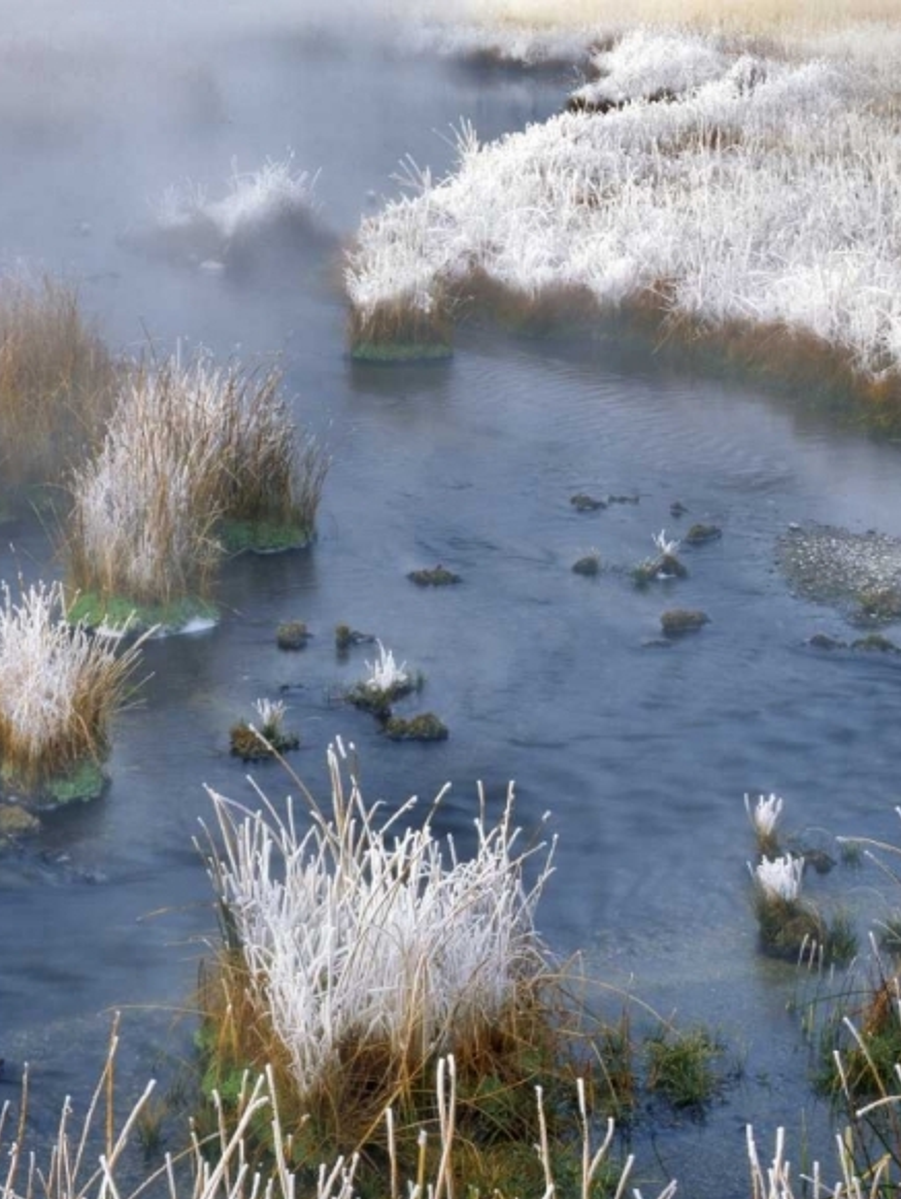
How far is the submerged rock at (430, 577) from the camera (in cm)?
1042.2
